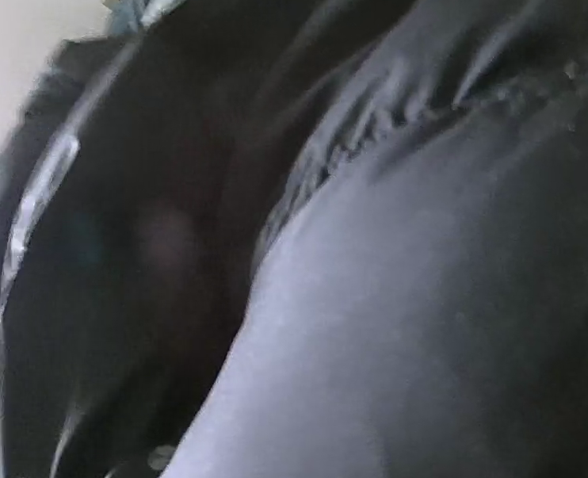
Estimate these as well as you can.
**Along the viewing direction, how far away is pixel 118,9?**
Roughly 1.73 m.

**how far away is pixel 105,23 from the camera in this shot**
Roughly 1.85 m.

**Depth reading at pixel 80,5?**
Roughly 1.77 m.

